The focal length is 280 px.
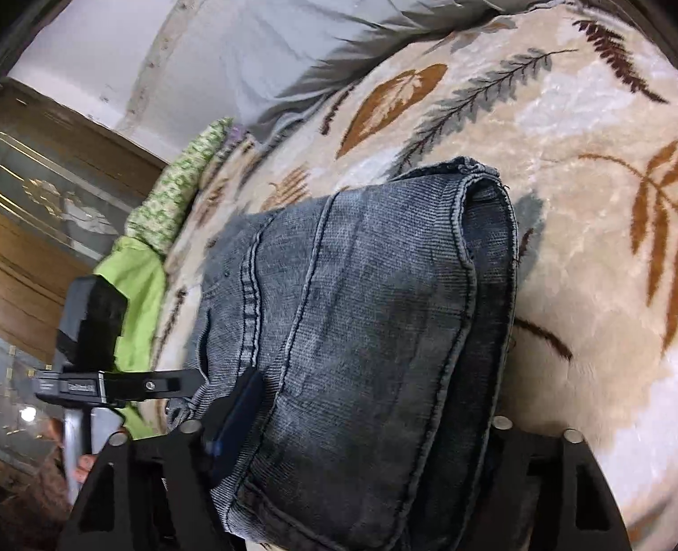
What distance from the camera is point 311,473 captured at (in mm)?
85

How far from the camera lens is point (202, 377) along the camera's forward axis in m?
0.15

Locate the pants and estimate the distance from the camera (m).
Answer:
(374, 348), 0.101 m

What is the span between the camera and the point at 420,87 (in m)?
0.24

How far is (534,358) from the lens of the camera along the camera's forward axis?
8.4cm

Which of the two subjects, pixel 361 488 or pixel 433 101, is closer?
pixel 361 488

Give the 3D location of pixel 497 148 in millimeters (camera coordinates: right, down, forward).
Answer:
(100, -83, 142)

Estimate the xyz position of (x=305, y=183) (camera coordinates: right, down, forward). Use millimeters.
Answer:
(-38, -105, 301)

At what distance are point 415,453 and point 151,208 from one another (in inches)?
33.76

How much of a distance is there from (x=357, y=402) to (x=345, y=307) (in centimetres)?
3.9

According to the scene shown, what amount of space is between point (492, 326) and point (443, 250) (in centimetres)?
3.3

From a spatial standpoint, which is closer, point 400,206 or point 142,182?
point 400,206

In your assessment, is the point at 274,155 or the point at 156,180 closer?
the point at 274,155

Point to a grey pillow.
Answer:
(329,49)

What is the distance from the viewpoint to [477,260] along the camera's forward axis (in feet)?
0.32

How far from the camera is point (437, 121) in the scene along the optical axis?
0.20m

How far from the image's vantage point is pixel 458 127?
0.576 feet

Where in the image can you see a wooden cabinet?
(39, 206)

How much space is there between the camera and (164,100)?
79.3cm

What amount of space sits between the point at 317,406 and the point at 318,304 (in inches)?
1.68
